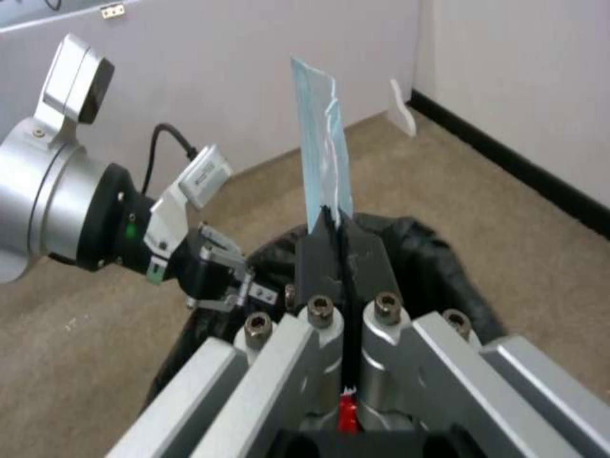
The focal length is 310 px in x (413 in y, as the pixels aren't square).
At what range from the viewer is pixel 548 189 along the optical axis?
31.60 inches

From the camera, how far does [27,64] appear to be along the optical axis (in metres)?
0.63

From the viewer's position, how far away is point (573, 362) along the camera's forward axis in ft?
1.85

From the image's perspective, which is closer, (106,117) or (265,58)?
(106,117)

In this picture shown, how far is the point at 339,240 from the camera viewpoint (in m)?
0.13

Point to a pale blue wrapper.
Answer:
(323,166)

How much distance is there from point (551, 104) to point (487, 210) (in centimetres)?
23.6

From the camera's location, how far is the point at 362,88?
1.03m

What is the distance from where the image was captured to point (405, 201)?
856 mm

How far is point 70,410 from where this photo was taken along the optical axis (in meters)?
0.59

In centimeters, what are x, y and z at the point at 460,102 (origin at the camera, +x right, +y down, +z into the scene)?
(49.1, -30.6, 97.4)

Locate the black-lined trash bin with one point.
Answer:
[407, 254]

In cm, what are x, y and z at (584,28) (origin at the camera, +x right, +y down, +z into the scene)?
(58.9, -32.0, 65.0)

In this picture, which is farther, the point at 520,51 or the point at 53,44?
the point at 520,51

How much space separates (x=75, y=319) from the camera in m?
0.71

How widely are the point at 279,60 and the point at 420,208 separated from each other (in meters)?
0.50

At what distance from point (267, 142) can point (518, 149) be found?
28.28 inches

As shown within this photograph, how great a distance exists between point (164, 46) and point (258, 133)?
0.30 meters

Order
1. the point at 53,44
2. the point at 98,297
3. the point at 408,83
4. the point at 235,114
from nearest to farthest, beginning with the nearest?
1. the point at 53,44
2. the point at 98,297
3. the point at 235,114
4. the point at 408,83
